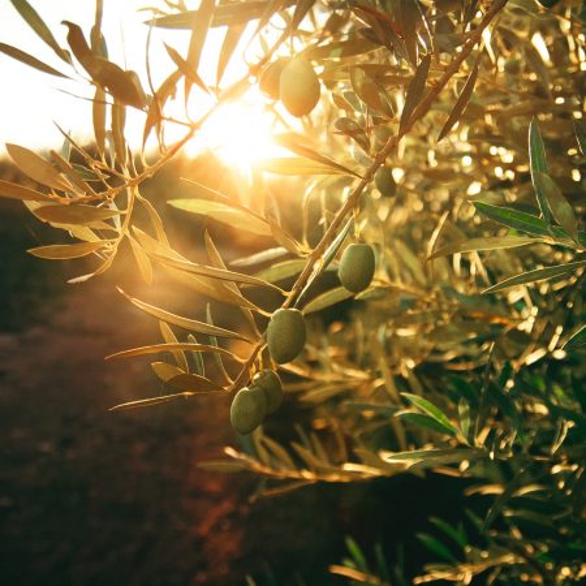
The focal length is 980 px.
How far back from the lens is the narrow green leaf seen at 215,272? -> 15.7 inches
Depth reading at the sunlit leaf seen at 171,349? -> 16.5 inches
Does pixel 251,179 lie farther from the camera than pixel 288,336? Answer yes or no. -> Yes
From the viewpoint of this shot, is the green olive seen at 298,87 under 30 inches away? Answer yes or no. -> Yes
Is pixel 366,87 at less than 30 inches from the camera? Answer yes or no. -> Yes
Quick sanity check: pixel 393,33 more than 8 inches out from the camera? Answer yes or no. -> Yes
